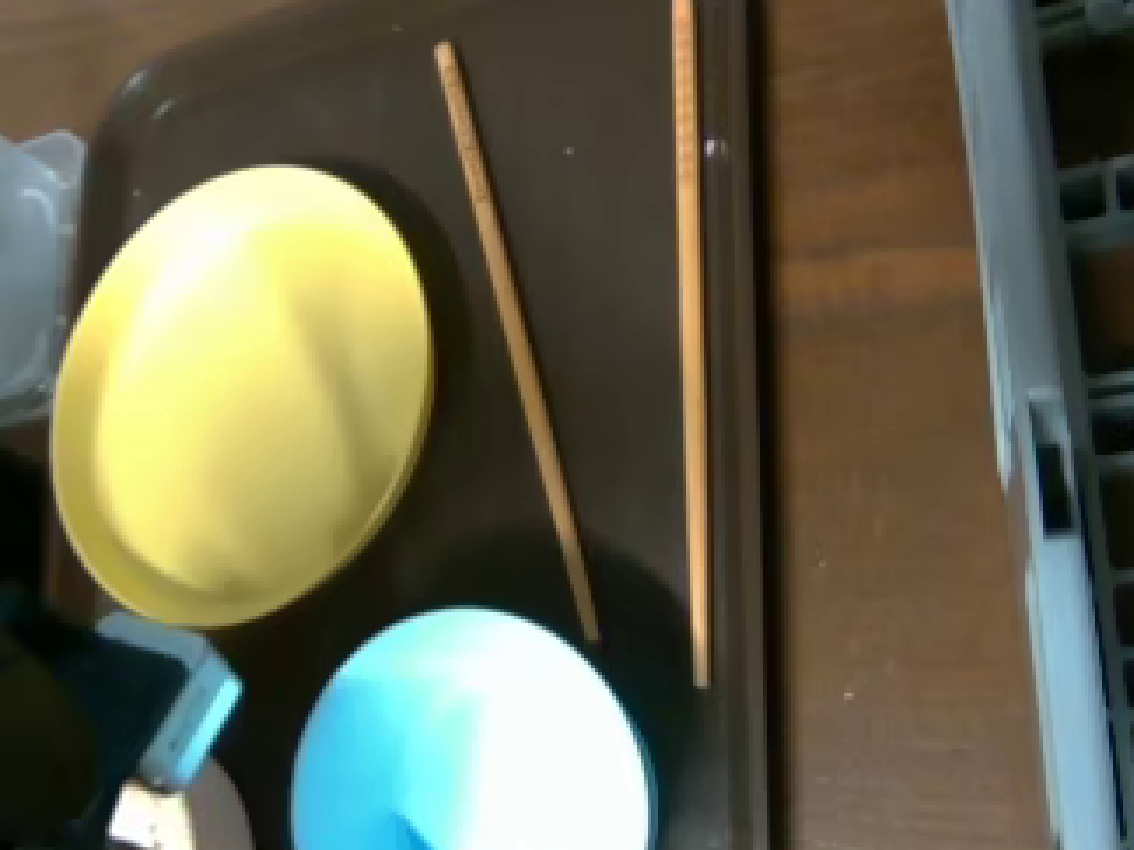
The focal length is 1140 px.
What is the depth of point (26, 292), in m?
0.512
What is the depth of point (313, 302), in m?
0.444
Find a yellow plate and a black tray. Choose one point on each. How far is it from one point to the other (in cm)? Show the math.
Yellow plate: at (239, 425), depth ~ 45.5 cm
Black tray: at (309, 92), depth ~ 46.5 cm
Offset across the image ~ 14.1 cm
Depth offset = 46.5 - 45.5 = 1.0 cm
Straight-line distance = sqrt(offset across the image**2 + depth offset**2) = sqrt(14.1**2 + 1.0**2) = 14.1 cm
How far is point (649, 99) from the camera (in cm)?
38.8
